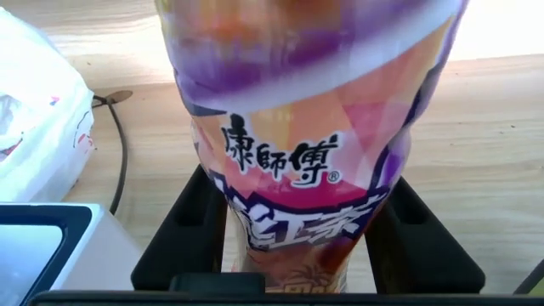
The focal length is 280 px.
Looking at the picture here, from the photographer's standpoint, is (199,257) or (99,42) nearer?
(199,257)

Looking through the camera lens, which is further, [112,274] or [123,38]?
[123,38]

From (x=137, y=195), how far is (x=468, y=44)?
1.456 ft

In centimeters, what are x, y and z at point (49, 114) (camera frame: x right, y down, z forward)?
(-17.8, -3.1, 22.4)

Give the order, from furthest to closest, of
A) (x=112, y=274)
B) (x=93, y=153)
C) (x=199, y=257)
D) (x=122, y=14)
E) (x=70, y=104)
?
(x=122, y=14), (x=93, y=153), (x=70, y=104), (x=112, y=274), (x=199, y=257)

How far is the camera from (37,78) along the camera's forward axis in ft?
0.806

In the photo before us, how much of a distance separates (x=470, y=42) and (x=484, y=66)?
0.123ft

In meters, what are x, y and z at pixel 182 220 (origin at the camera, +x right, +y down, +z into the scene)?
(-0.027, 0.021, 0.085)

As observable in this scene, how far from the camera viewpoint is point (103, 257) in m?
0.142

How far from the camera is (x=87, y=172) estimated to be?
0.293 meters

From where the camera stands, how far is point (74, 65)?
45.9cm

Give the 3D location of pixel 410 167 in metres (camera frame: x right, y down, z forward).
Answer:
(0.120, 0.013, 0.235)

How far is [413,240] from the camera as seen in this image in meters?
0.073

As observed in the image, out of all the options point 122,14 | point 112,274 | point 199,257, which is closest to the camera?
point 199,257

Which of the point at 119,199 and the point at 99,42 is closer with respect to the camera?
the point at 119,199

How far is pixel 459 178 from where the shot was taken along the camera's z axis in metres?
0.219

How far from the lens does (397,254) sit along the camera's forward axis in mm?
75

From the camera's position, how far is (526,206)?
7.56 inches

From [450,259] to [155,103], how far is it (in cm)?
40.8

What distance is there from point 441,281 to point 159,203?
0.226 m

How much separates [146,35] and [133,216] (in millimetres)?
292

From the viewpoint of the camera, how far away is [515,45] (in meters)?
0.360

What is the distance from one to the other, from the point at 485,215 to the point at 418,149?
7.9 centimetres
